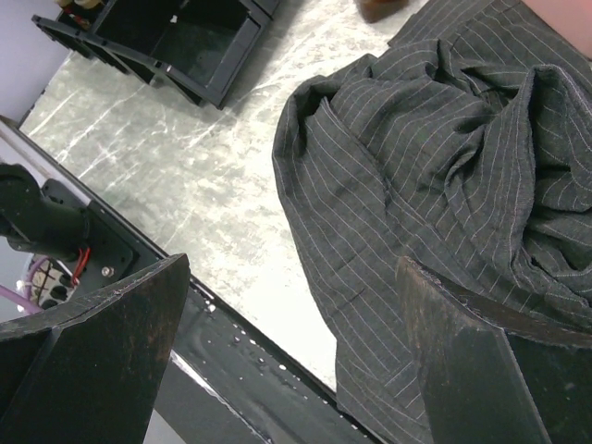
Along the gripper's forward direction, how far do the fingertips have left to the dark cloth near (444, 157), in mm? Roughly 137 millimeters
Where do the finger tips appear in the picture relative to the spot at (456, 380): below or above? Above
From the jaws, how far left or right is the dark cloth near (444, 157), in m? 0.114 meters to the right
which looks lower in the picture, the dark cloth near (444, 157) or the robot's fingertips The robot's fingertips
